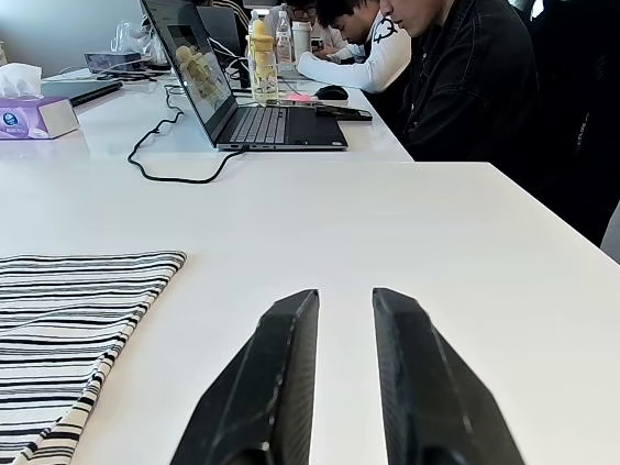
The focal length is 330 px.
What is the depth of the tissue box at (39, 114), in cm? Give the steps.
Actual size ≈ 6.9 cm
Endpoints: (39, 98), (39, 137)
Apparent size = 137 − 98 = 39 px
Depth = focal length × actual size ÷ apparent size = 330 × 6.9 ÷ 39 = 58.4 cm
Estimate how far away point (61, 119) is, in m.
0.614
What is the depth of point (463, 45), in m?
0.716
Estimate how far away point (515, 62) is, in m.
0.714
